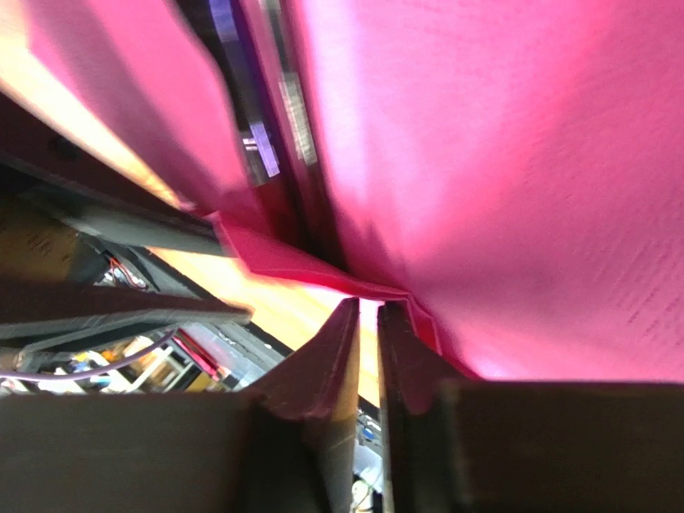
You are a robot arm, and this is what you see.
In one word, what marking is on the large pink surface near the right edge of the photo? Lines
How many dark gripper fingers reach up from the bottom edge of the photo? Two dark gripper fingers reach up from the bottom edge.
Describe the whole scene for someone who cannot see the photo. A large, bright pink sheet-like material covers much of the view, with dark gripper fingers at its lower edge and long, shiny, dark objects lying over it near the top. A pale tan surface shows beneath it, and the lower left has a cluttered background with cables and assorted items. The picture is somewhat blurry and brightly lit in places.
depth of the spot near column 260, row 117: 116 mm
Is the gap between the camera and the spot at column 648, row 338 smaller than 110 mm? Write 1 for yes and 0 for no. 1
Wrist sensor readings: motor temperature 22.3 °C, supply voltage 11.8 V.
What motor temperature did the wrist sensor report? 22.3 °C
